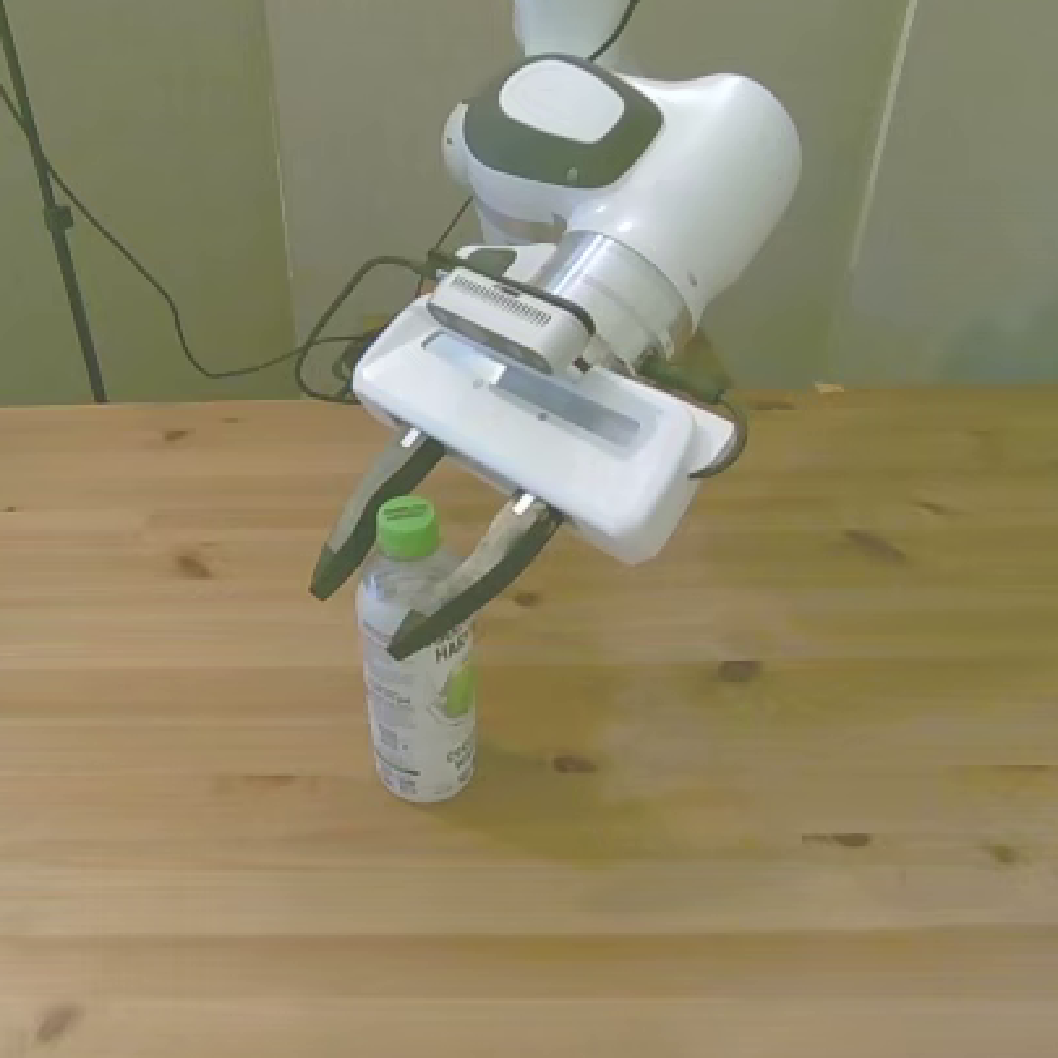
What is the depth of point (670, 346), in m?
0.51
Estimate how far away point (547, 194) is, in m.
0.54
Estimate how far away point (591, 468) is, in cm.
47.1
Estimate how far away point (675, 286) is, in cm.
50.3
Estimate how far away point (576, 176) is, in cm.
52.1
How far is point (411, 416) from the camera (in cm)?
53.6
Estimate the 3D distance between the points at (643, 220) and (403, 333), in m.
0.14
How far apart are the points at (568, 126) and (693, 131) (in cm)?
6.4
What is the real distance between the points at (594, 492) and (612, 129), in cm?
19.2
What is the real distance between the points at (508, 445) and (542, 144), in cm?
15.9
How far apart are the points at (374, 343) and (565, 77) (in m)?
0.17
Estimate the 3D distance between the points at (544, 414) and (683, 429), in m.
0.07
